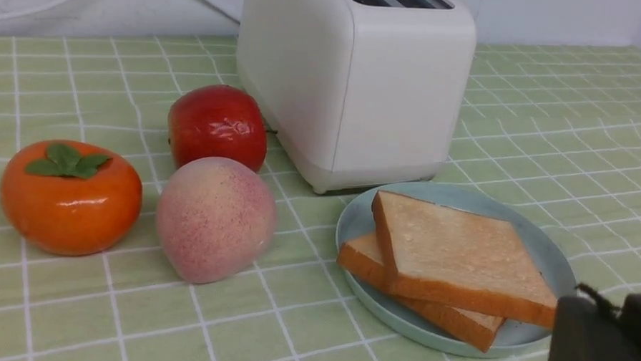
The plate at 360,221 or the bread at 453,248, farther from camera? the plate
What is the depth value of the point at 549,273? around 0.503 m
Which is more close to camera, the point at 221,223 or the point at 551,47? the point at 221,223
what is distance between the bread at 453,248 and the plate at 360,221 around 0.095 m
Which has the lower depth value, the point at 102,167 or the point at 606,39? the point at 102,167
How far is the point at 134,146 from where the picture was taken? around 0.573 m
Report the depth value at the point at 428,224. around 0.466 m
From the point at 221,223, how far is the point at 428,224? around 0.151 m
